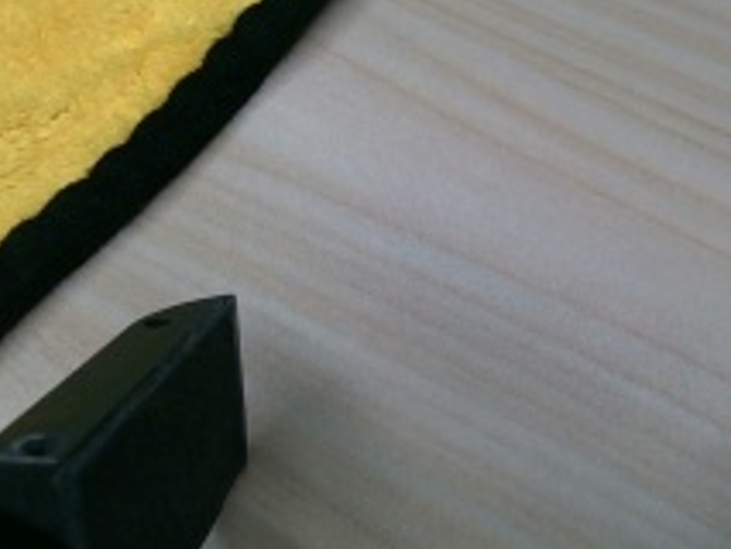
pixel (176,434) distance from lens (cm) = 7.7
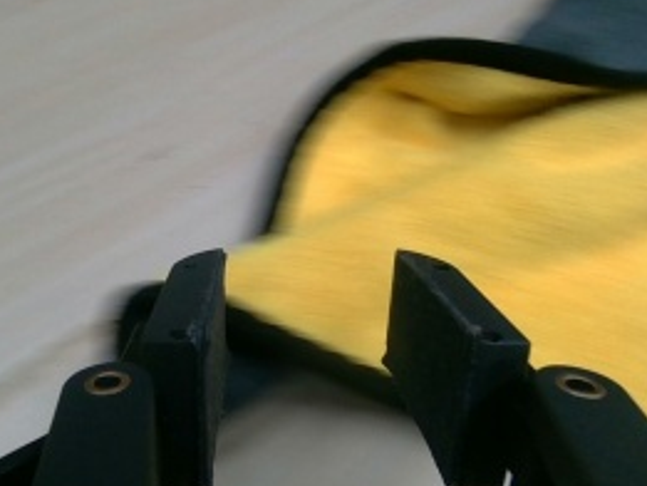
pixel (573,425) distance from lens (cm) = 6.4
